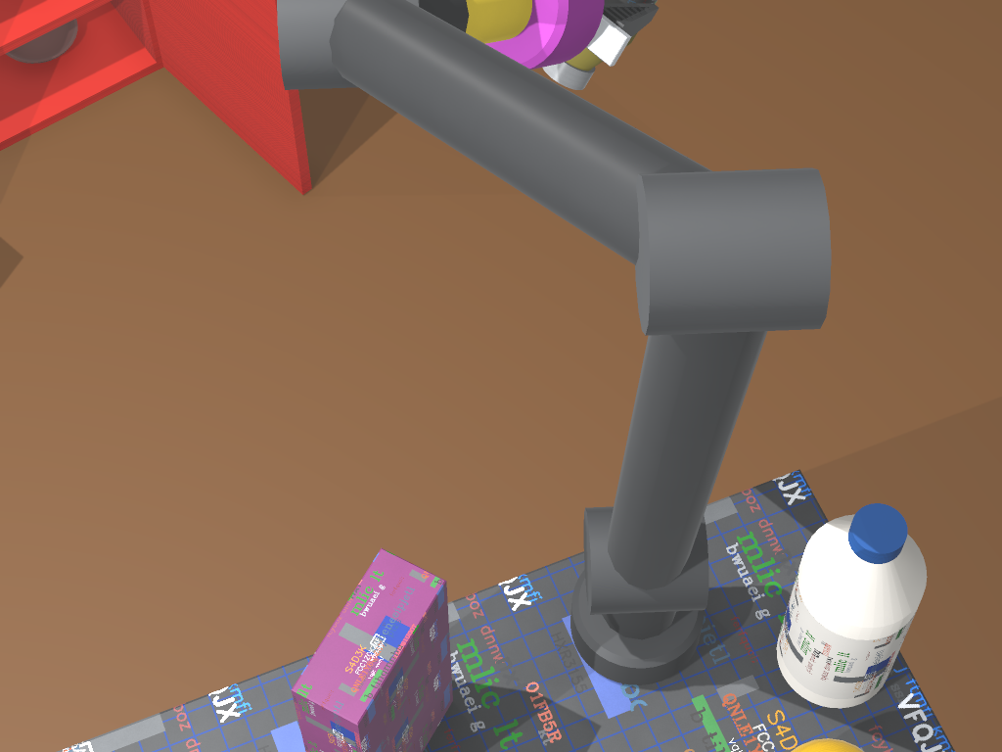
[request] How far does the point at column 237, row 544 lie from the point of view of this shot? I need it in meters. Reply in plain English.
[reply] Approximately 2.21 meters.
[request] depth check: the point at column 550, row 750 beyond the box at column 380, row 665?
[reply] yes
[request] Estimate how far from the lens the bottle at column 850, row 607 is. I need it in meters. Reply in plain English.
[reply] That's 1.12 meters.
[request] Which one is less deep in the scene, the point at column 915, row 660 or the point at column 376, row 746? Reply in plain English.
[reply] Should be the point at column 376, row 746.
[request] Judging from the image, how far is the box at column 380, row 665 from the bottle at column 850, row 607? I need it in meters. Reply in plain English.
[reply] 0.26 meters
